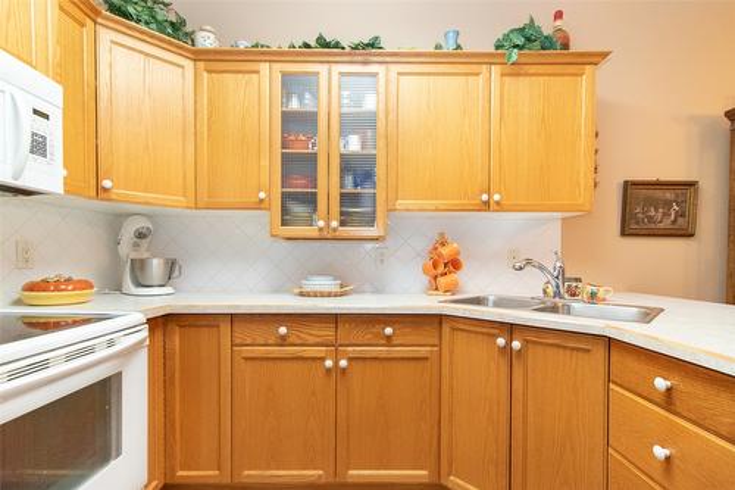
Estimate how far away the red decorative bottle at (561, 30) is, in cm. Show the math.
Edges: (555, 10), (566, 50)
Physical span ≈ 21.7 cm
Apparent span = √((566 − 555)² + (50 − 10)²) = 41 px
Focal length ≈ 400 px
Distance from the camera = focal length × physical span / apparent span = 400 × 21.7 / 41 = 211.7 cm
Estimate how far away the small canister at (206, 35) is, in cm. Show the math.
Edges: (193, 38), (218, 38)
Physical span ≈ 12.8 cm
Apparent span = 218 − 193 = 25 px
Distance from the camera = focal length × physical span / apparent span = 400 × 12.8 / 25 = 204.8 cm
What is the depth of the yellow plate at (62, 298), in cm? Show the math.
Edges: (19, 299), (93, 296)
Physical span ≈ 31.1 cm
Apparent span = √((93 − 19)² + (299 − 296)²) = 74 px
Distance from the camera = focal length × physical span / apparent span = 400 × 31.1 / 74 = 168.1 cm
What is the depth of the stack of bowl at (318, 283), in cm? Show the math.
Edges: (300, 284), (342, 284)
Physical span ≈ 22.5 cm
Apparent span = 342 − 300 = 42 px
Distance from the camera = focal length × physical span / apparent span = 400 × 22.5 / 42 = 214.3 cm
